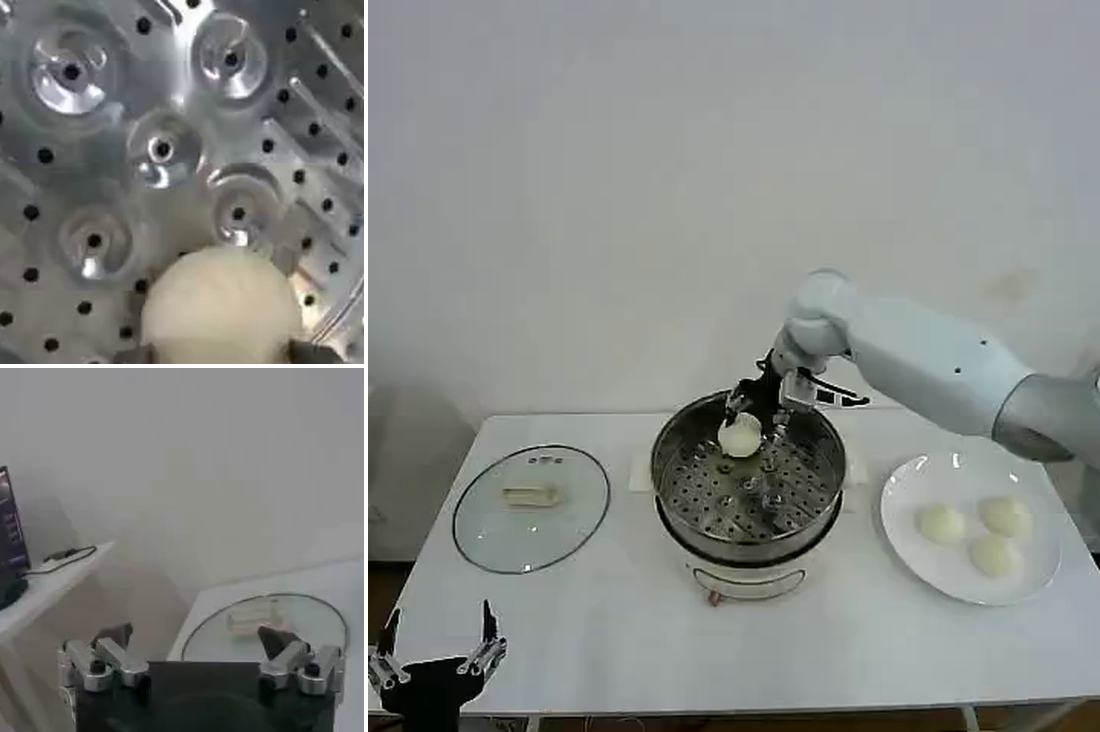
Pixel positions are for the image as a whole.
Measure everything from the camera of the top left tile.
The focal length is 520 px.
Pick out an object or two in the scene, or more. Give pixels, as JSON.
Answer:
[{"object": "perforated tray", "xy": [70, 174]}]

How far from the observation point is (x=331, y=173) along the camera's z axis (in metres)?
0.245

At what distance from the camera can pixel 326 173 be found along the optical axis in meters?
0.244

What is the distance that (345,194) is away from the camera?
249 millimetres

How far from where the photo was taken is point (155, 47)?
0.699 feet
